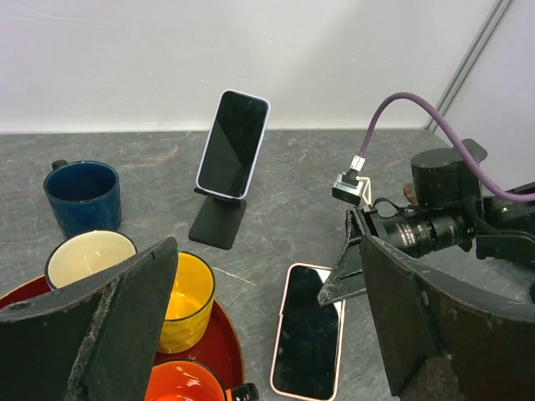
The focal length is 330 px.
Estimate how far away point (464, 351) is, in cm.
6.8
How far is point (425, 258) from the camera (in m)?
0.58
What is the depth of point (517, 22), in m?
0.80
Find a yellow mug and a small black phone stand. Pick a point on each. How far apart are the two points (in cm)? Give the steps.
Yellow mug: at (192, 317), depth ≈ 32.3 cm
Small black phone stand: at (216, 225), depth ≈ 52.9 cm
Difference across the image ≈ 7.7 cm
Depth difference = 52.9 − 32.3 = 20.6 cm
Straight-line distance = √(difference across the image² + depth difference²) = √(7.7² + 20.6²) = 22.0 cm
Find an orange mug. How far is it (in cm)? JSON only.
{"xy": [177, 379], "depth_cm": 30.6}
